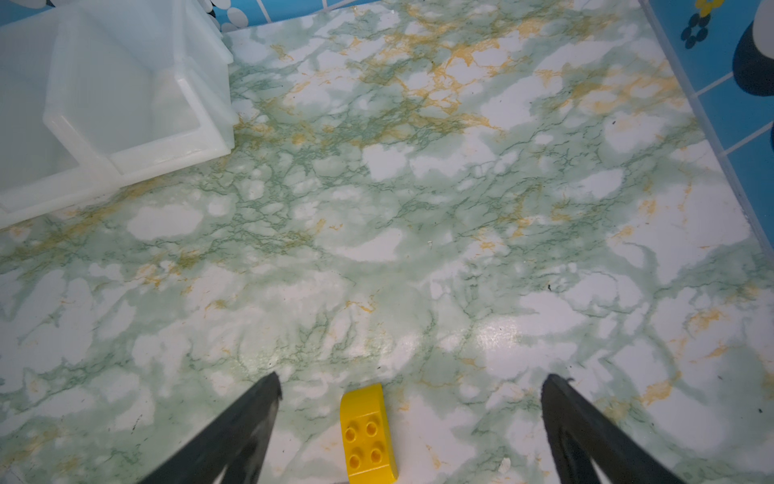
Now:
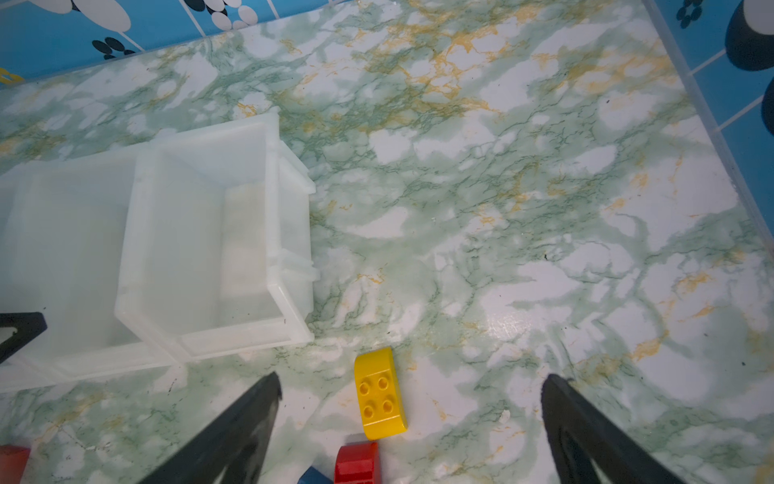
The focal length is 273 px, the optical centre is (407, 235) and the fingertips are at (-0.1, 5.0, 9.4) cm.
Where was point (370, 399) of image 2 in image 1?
[356, 447]
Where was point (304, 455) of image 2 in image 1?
out of view
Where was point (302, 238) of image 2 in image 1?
[287, 261]
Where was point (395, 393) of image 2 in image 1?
[385, 438]
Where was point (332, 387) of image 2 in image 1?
[315, 428]
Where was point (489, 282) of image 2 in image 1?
[489, 313]
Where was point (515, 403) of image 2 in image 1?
[516, 450]
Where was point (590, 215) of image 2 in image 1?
[596, 243]
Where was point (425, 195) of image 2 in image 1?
[421, 216]
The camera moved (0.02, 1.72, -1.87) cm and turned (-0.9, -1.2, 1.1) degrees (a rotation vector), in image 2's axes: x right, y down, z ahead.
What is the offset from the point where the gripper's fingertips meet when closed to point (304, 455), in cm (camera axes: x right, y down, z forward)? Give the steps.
Same point in image 1: out of view, so can't triangulate
Depth by eye ≈ 23.3 cm
Right of the camera ≈ -8.9 cm
Down from the camera ≈ 17.7 cm
From the fingertips = (right, down, depth) − fingertips = (-8.9, 17.7, 23.3) − (-0.1, 5.0, 9.4) = (-8.8, 12.7, 13.9) cm
If I closed now, would that point be between the fingertips? no
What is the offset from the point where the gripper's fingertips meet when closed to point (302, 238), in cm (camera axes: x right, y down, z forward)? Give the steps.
Same point in image 1: (287, 261)
Lens distortion: small, but non-square pixels can throw off triangulation
Depth by eye ≈ 26.1 cm
Right of the camera = (x − centre x) × depth / focal length = (302 − 407) × 26.1 / 273 = -10.0 cm
Down from the camera = (y − centre y) × depth / focal length = (238 − 235) × 26.1 / 273 = 0.3 cm
From the fingertips = (right, down, depth) − fingertips = (-10.0, 0.3, 26.1) − (-0.1, 5.0, 9.4) = (-9.9, -4.7, 16.7) cm
If I closed now, would that point be between the fingertips? no
